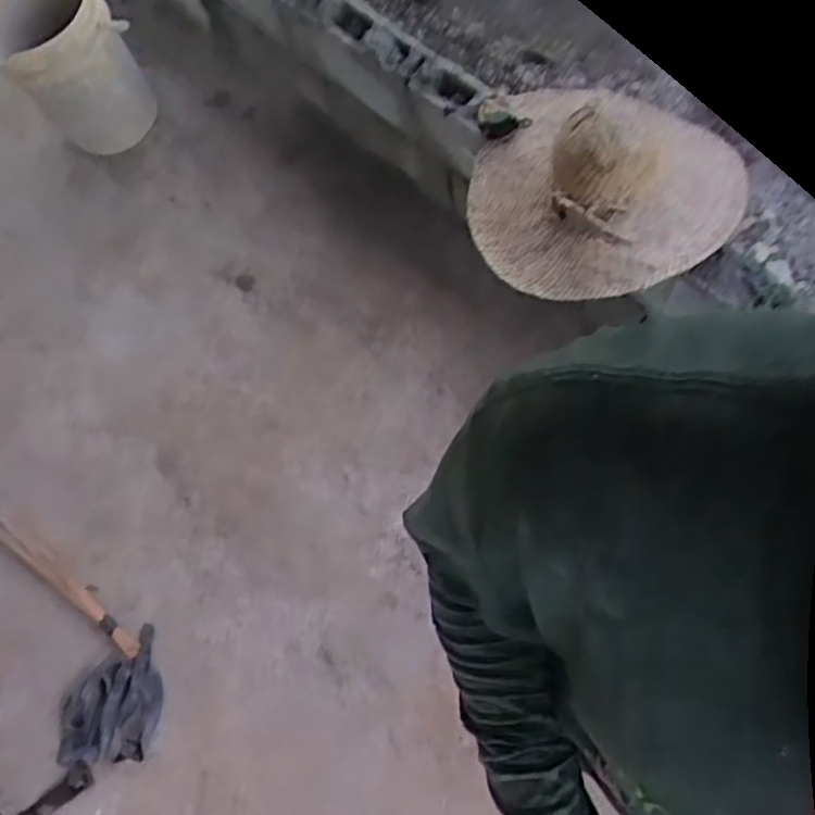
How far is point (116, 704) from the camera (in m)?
1.637
